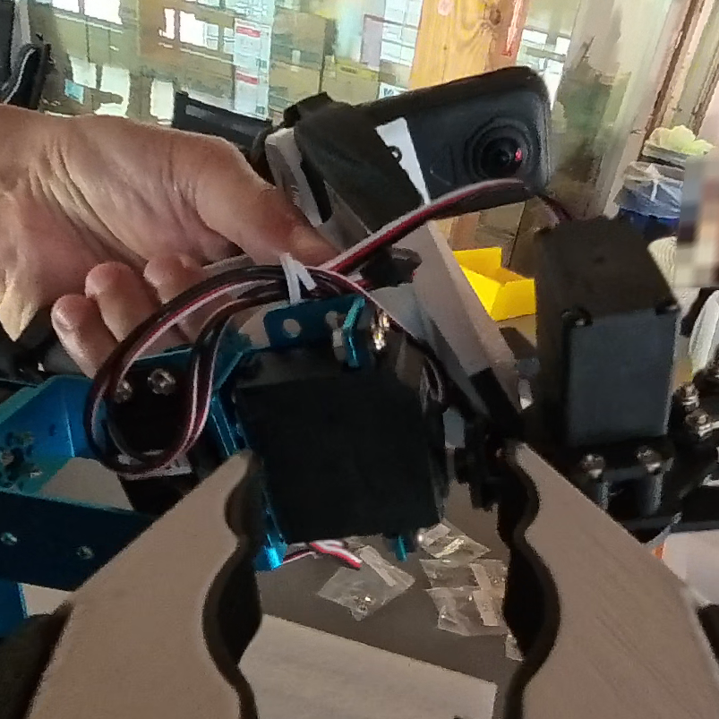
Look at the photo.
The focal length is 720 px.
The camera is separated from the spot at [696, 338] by 0.766 metres.
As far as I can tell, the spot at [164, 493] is 0.156 metres from the camera.
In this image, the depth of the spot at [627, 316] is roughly 0.128 metres.
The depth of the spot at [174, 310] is 0.149 metres.
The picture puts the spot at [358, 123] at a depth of 0.218 metres.
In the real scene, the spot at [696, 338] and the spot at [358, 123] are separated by 0.654 metres, point to point.
